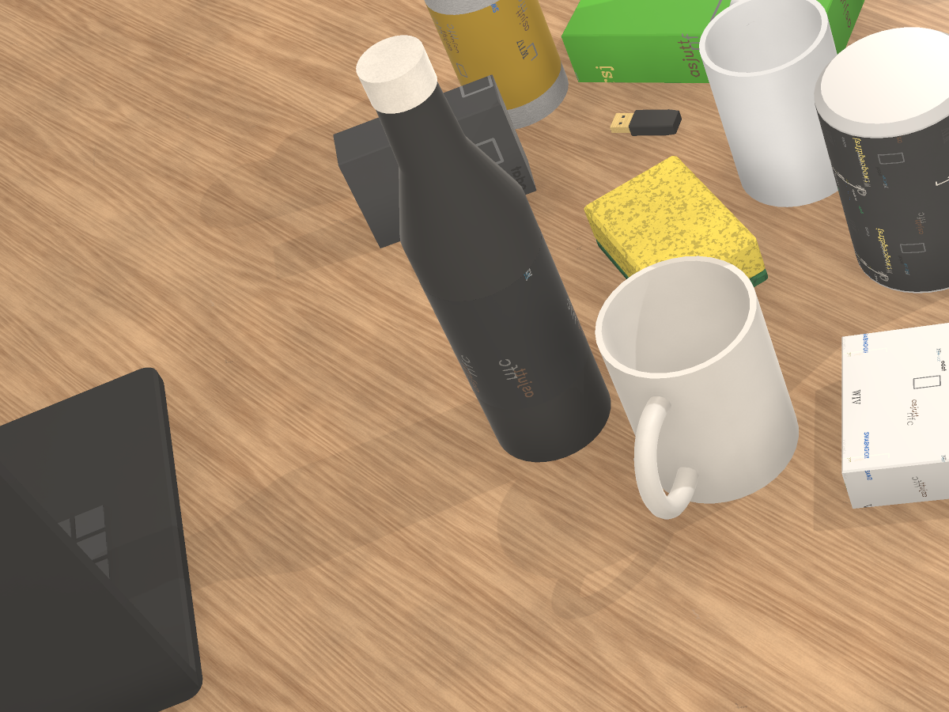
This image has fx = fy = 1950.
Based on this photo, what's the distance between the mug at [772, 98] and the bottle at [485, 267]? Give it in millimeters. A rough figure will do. 197
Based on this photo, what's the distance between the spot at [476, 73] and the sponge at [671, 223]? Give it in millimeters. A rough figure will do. 179
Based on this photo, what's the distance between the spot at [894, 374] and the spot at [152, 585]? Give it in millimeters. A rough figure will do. 373
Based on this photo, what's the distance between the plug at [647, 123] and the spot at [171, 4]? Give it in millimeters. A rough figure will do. 423
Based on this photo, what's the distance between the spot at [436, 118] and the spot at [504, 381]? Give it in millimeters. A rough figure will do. 145
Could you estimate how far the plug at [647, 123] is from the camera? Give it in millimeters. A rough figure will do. 1086
